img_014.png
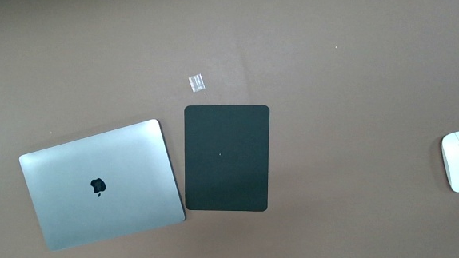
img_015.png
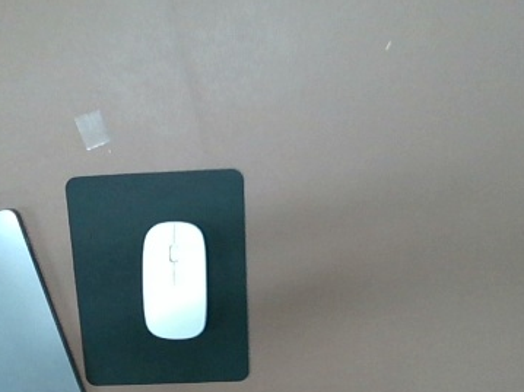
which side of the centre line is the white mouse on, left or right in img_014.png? right
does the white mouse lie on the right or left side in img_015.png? left
